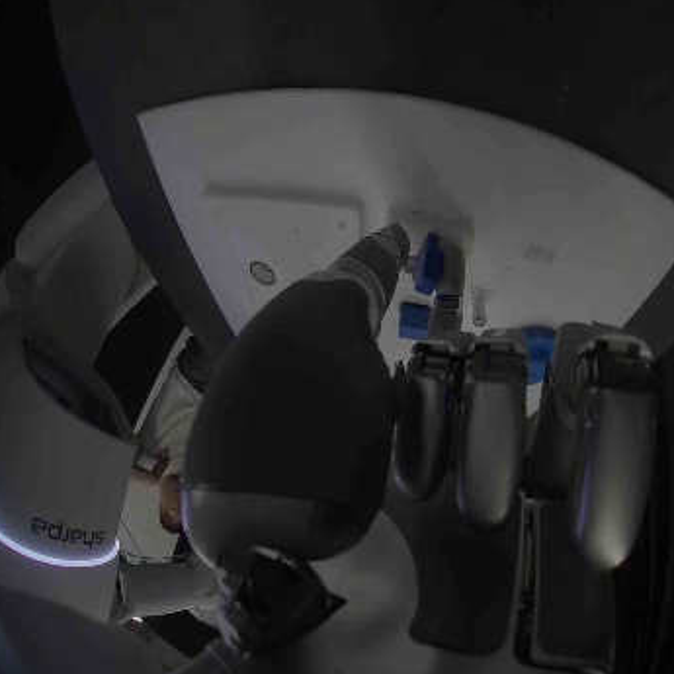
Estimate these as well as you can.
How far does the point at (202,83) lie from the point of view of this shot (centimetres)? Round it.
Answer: 12 cm, roughly.
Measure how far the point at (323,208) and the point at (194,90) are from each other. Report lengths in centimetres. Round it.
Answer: Looks like 11 cm.
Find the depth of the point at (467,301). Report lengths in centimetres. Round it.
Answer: Close to 17 cm.
